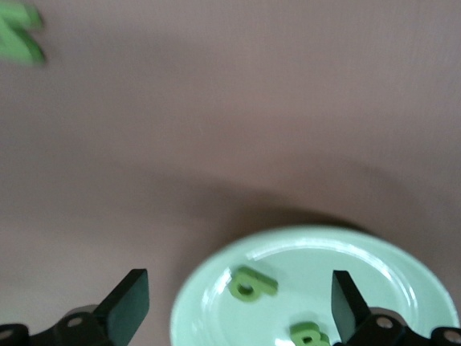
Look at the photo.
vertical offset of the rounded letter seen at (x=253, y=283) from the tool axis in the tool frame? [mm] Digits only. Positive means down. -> 23
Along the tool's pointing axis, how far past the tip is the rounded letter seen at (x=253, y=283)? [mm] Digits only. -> 54
